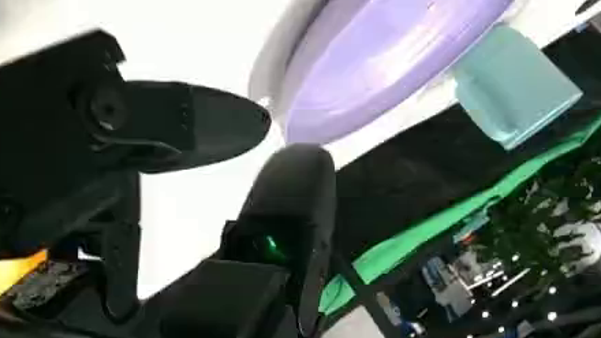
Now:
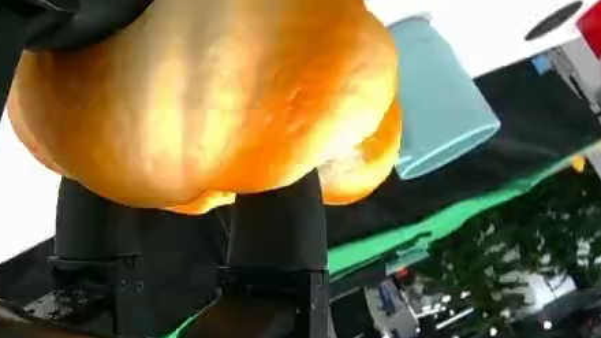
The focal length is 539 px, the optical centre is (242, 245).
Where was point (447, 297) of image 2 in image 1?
[499, 263]
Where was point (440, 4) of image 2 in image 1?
[518, 10]
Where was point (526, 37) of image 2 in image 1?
[576, 12]
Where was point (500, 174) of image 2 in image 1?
[557, 130]
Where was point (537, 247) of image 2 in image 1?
[586, 195]
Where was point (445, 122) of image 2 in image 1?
[541, 100]
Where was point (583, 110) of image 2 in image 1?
out of view
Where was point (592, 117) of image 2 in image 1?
out of view
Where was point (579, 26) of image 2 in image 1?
out of view
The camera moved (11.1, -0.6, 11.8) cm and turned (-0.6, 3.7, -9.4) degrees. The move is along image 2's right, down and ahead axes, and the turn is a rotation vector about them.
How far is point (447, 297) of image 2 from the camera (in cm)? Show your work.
Match in image 1: (499, 263)
Lens distortion: small
With the camera's turn undone = (499, 263) rotated by (0.6, -3.7, 9.4) degrees = (452, 295)
Disparity in x = 452 - 447 = 5 px, too small to triangulate
Depth by eye: about 417.0 cm
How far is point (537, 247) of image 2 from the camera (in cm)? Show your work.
Match in image 1: (586, 195)
Lens distortion: small
With the camera's turn undone = (586, 195) rotated by (0.6, -3.7, 9.4) degrees = (543, 243)
Disparity in x = 543 - 537 = 6 px, too small to triangulate
Depth by eye: about 378.8 cm
